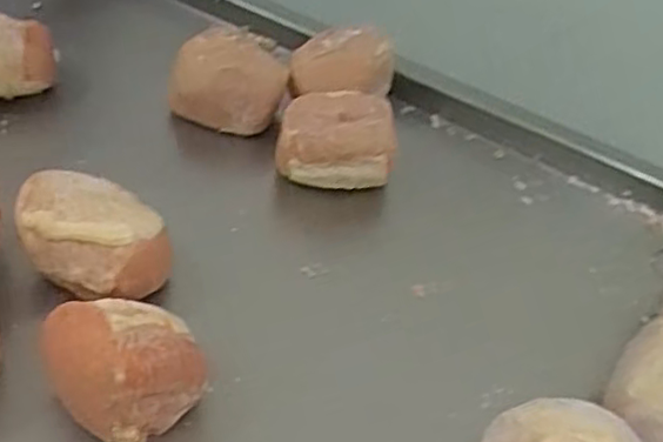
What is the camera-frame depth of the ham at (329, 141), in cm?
86.7
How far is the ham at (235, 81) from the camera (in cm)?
91.6
